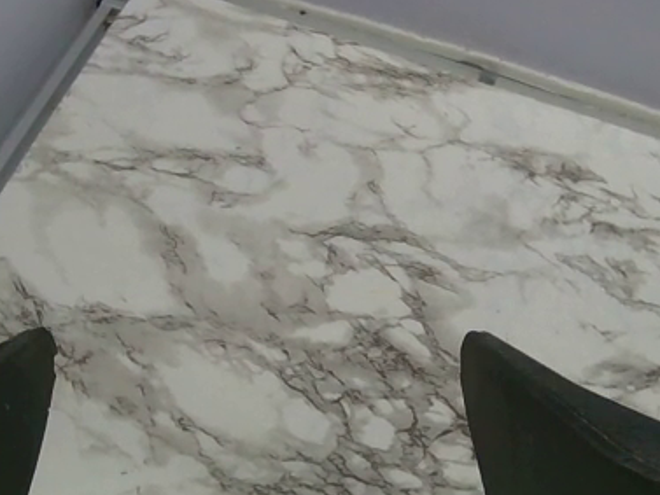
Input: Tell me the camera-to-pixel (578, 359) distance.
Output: 19.1 inches.
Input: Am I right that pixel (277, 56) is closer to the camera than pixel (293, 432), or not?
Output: No.
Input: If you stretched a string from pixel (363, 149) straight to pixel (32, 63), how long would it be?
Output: 10.8 inches.
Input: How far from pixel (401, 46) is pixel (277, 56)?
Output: 4.7 inches.
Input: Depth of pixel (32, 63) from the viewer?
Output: 21.2 inches.
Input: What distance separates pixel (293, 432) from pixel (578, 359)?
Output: 8.3 inches.
